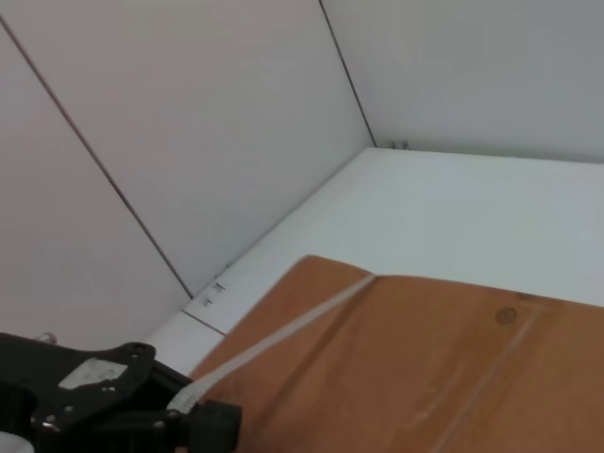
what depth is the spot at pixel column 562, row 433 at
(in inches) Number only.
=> 14.6
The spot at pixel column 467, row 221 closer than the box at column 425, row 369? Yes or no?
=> no
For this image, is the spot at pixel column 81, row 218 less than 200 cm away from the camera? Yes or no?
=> yes
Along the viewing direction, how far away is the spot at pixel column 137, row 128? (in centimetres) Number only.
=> 74.7
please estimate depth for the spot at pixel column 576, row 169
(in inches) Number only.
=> 26.4
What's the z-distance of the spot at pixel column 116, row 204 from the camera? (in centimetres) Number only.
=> 75.6
